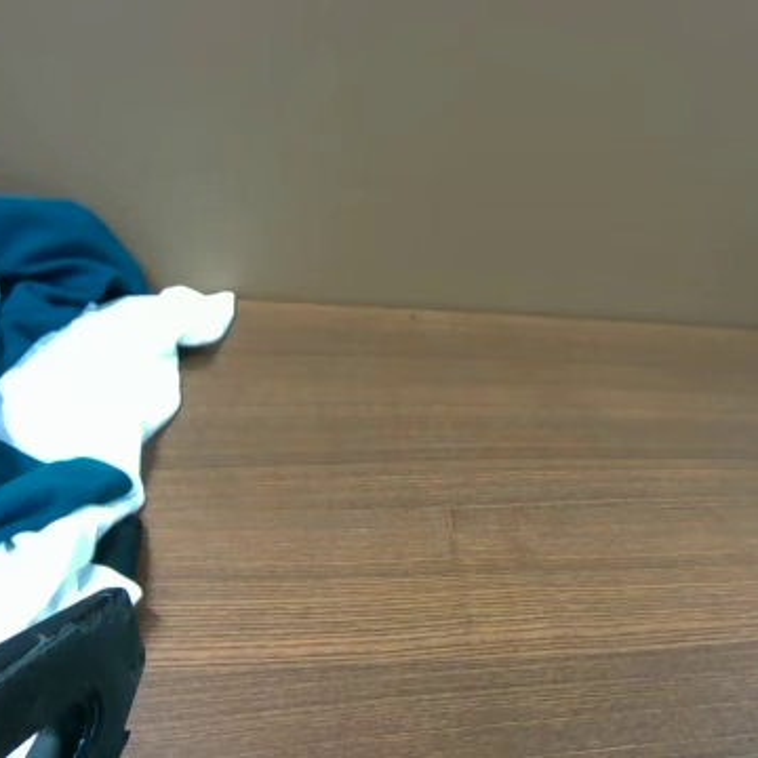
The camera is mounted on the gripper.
Operator: If the gripper were to line up with the white garment at (89, 390), would it shift left or right?
Robot: left
Operator: The white garment at (89, 390): still ahead of the fingertips after they advance 0.62 meters in the direction they face? Yes or no?
Robot: no
